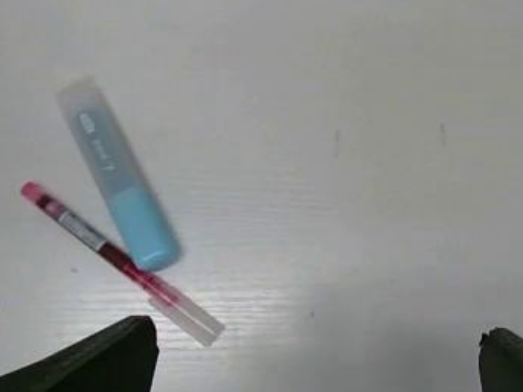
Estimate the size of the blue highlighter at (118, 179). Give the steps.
True size: about 12.2 cm
Edge pixels: (71, 84), (163, 268)
Size in the image = sqrt((163 - 71)^2 + (268 - 84)^2) = 206 px
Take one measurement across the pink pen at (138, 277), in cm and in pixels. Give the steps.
True size: about 14.2 cm
Edge pixels: (22, 188), (215, 336)
Size in the image = sqrt((215 - 22)^2 + (336 - 188)^2) = 243 px
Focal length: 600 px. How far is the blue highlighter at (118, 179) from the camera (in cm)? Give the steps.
Distance from the camera = focal length * true size / size in the image = 600 * 12.2 / 206 = 35.5 cm
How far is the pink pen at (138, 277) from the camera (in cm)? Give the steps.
Distance from the camera = focal length * true size / size in the image = 600 * 14.2 / 243 = 35.1 cm
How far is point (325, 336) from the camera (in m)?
0.35
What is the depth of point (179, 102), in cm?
35.8
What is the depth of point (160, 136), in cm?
35.6
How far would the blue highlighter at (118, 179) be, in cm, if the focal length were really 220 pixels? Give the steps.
Distance from the camera = focal length * true size / size in the image = 220 * 12.2 / 206 = 13.0 cm
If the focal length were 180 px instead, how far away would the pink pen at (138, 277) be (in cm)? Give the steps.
Distance from the camera = focal length * true size / size in the image = 180 * 14.2 / 243 = 10.5 cm
